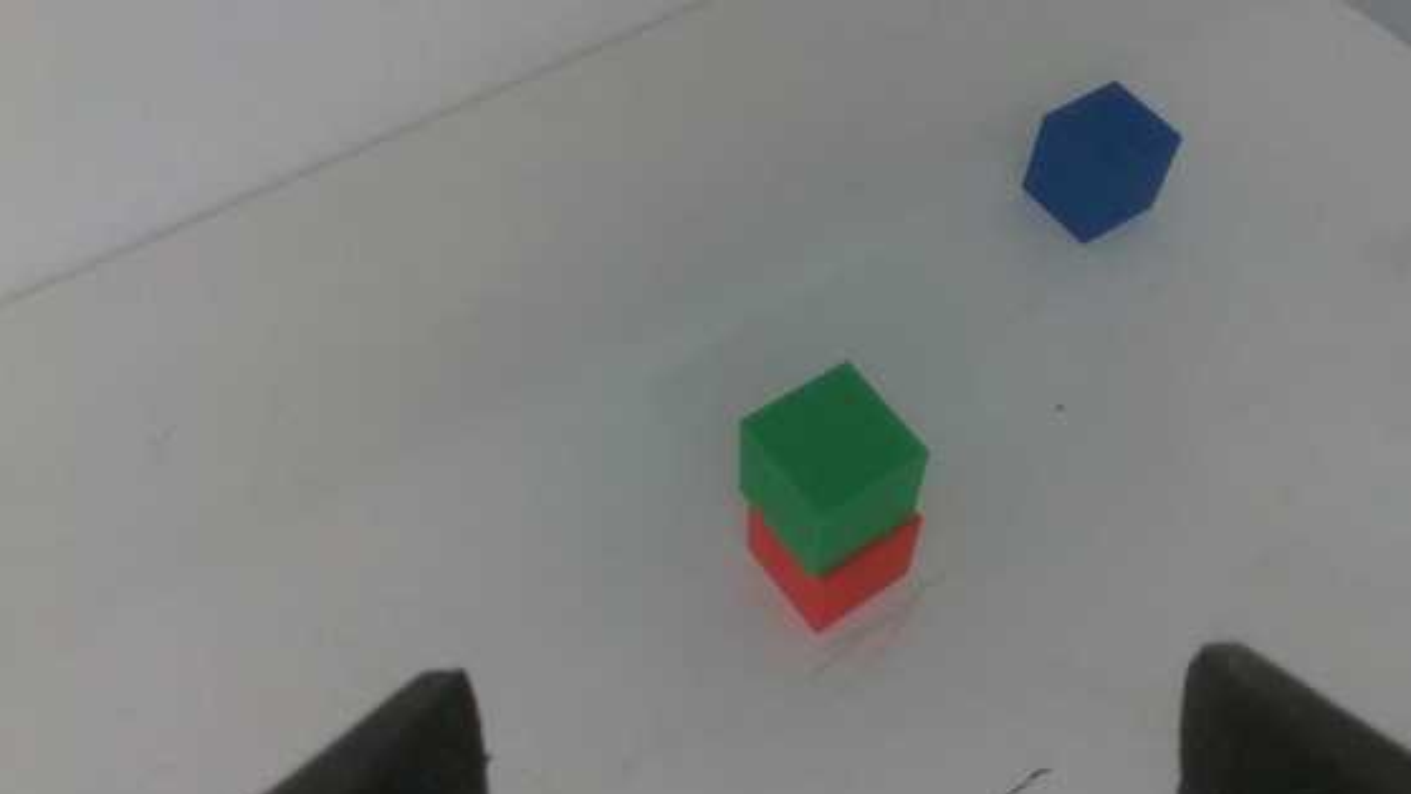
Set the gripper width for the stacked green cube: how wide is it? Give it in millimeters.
65 millimetres
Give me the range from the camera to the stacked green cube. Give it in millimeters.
406 millimetres
